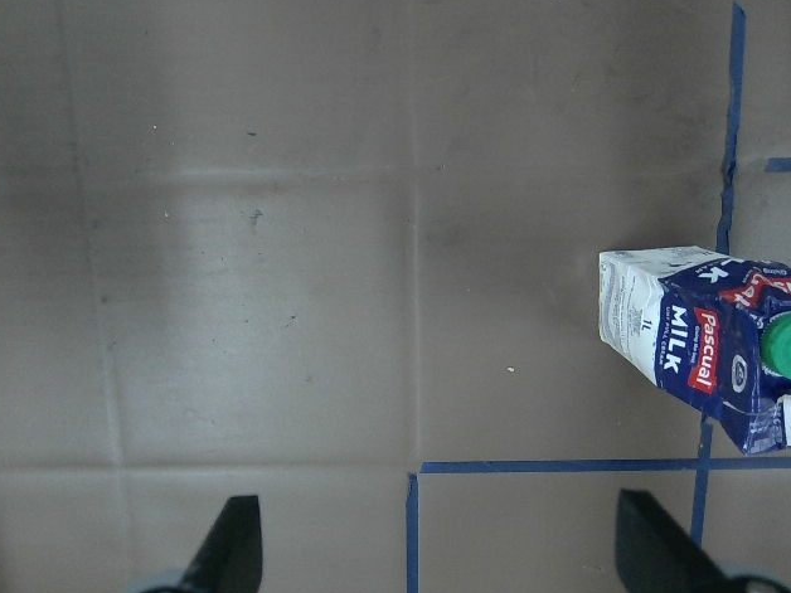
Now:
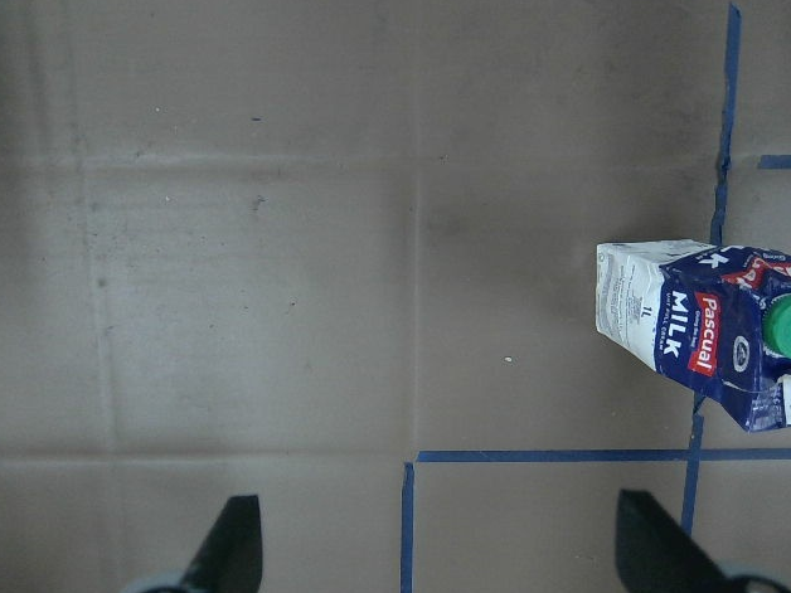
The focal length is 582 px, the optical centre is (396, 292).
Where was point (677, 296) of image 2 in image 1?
[676, 310]
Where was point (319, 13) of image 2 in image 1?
[312, 25]
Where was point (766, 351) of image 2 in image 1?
[765, 371]
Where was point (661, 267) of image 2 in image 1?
[660, 280]
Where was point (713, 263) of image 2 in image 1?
[712, 278]
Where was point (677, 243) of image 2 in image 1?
[681, 251]
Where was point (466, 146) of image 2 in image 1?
[464, 156]
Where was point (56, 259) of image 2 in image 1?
[59, 277]
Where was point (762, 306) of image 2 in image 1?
[760, 325]
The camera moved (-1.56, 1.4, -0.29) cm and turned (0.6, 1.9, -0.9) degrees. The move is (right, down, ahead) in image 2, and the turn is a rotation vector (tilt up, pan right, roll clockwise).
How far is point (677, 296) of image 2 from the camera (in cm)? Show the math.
In image 1: (676, 310)
Lens distortion: small
Without the rotation = (676, 310) rotated by (-0.6, -1.9, 0.9) degrees = (652, 320)
Disparity in x = 652 − 677 = -25 px
Pixels from centre = 652 − 396 = 256 px
Depth = (focal length × move right − pixels from centre × move ahead) / disparity = (582 × (-1.56) − 256 × (-0.29)) / (-25) = (-907.92 − (-74.24)) / (-25) = -833.68 / (-25) = 33.3 cm
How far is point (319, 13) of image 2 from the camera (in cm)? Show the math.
In image 1: (312, 25)
Lens distortion: small
Without the rotation = (312, 25) rotated by (-0.6, -1.9, 0.9) degrees = (297, 30)
Disparity in x = 297 − 319 = -22 px
Pixels from centre = 297 − 396 = -99 px
Depth = (focal length × move right − pixels from centre × move ahead) / disparity = (582 × (-1.56) − (-99) × (-0.29)) / (-22) = (-907.92 − 28.71) / (-22) = -936.63 / (-22) = 42.6 cm
